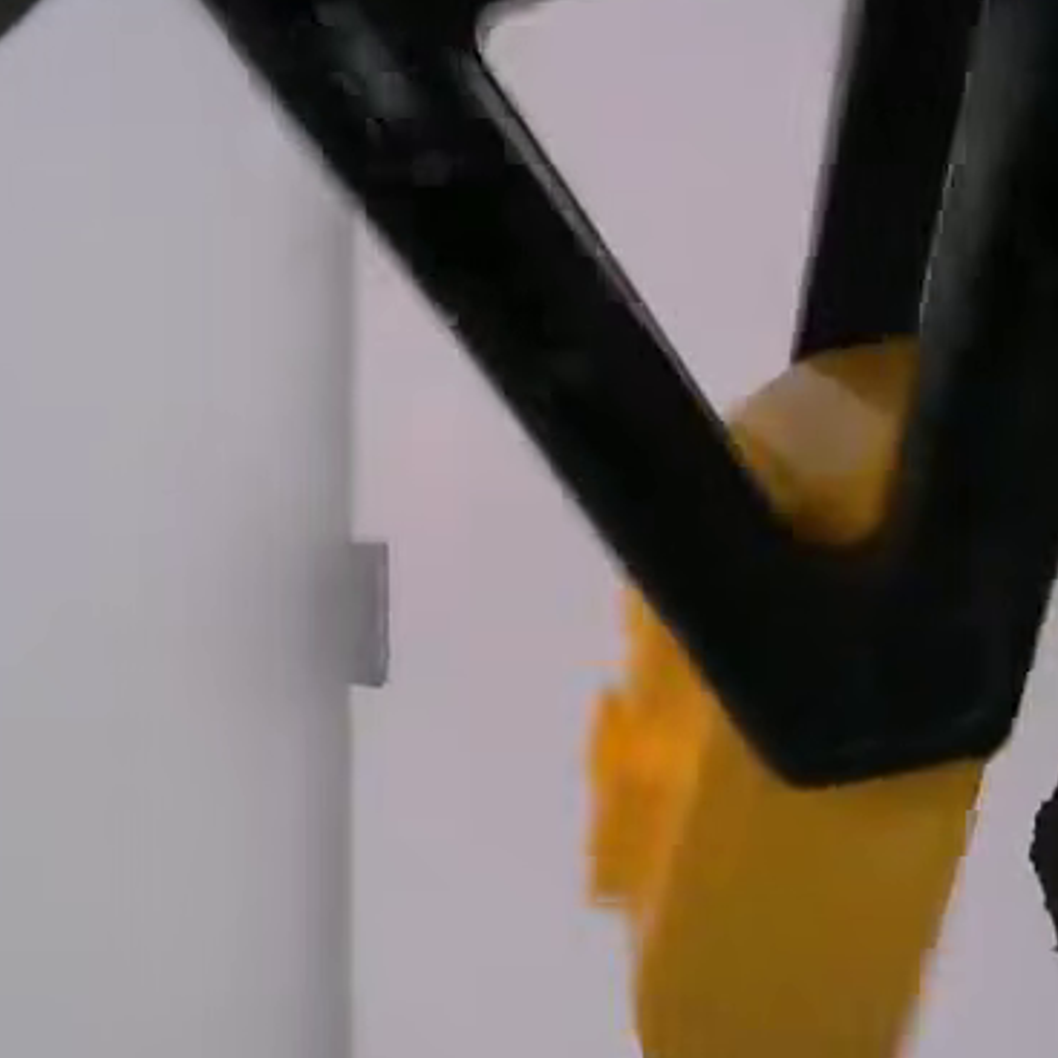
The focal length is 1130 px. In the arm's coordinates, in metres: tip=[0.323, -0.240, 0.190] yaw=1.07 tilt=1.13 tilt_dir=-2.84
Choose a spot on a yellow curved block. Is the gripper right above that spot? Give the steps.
Yellow curved block: at (782, 906)
Where the gripper would land: right of the image
Offset right in the image ≈ 0.028 m (as if seen from straight overhead; perspective puts the point's pixel left of the landing spot)
Offset up in the image ≈ -0.003 m
Image right, in the arm's axes = (cos(yaw), sin(yaw)) = (cos(1.07), sin(1.07)) = (0.480, 0.877)
Image up, in the arm's axes = (-sin(yaw), cos(yaw)) = (-0.877, 0.480)
Move = offset right × image right + offset up × image up = 0.028 × (0.480, 0.877) + (-0.003) × (-0.877, 0.480) = (0.016, 0.023) m
Target = tip + move = (0.323, -0.240) + (0.016, 0.023) = (0.339, -0.217) m
Length of the move = √(0.016² + 0.023²) = 0.028 m
Lined up (within 0.02 m)? 0.028 ≥ 0.02, so no
